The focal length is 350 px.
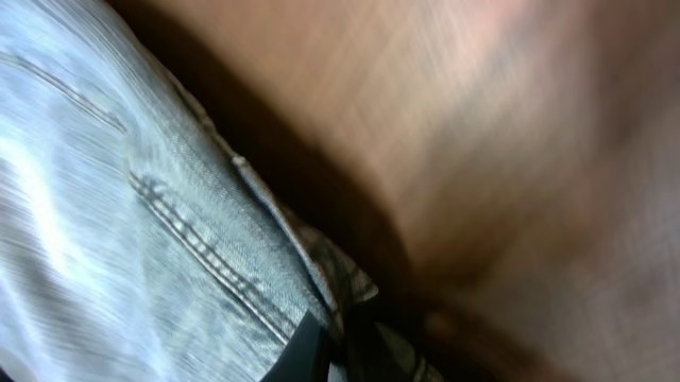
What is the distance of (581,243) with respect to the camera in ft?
0.242

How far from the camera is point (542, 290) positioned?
81 mm

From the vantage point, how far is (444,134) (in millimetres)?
80

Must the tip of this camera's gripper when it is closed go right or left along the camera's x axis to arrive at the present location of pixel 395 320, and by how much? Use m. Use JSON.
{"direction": "right", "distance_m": 0.018}

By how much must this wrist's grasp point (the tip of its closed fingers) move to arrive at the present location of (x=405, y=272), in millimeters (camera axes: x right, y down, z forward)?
(20, -11, 4)

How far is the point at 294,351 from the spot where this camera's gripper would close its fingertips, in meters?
0.033

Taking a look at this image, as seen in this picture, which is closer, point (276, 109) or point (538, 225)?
point (538, 225)

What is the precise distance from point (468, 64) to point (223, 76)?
72mm

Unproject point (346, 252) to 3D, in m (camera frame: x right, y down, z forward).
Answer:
(0.003, 0.019, 0.106)

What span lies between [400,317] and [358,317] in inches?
1.33

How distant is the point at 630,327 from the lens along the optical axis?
7.5cm

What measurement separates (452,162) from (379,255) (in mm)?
35

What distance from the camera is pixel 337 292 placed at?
0.311 ft

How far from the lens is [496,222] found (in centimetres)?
8.1

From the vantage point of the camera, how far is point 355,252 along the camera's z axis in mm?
105

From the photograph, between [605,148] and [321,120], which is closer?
[605,148]

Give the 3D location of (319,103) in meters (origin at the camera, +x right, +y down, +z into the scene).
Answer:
(-0.005, -0.023, 0.093)

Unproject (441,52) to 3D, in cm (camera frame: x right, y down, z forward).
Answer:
(2.3, -3.0, 7.4)

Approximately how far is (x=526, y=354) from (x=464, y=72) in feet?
0.241

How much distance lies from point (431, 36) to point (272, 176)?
0.062 m

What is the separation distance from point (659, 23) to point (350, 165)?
0.066 meters

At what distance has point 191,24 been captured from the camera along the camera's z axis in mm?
106

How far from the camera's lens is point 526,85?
6.9 cm

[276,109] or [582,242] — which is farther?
[276,109]
